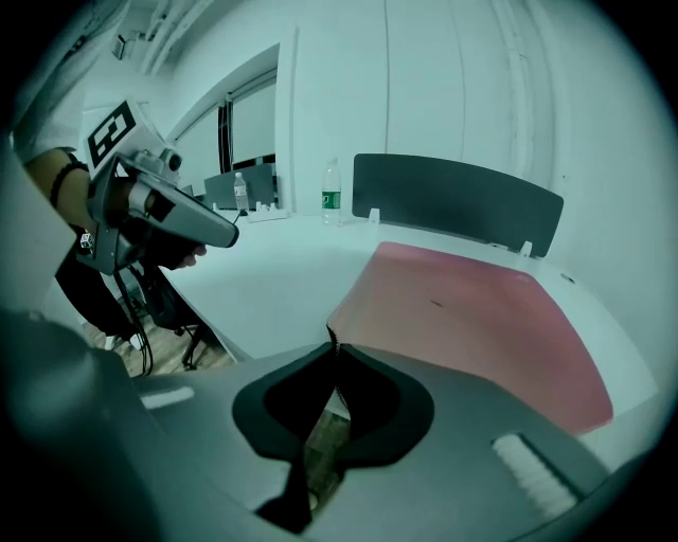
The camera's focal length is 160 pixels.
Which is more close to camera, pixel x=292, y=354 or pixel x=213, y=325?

Pixel x=292, y=354.

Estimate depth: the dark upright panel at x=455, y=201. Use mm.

Roughly 446 millimetres.

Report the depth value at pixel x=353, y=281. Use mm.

Roughly 268 millimetres.

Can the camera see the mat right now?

Yes.

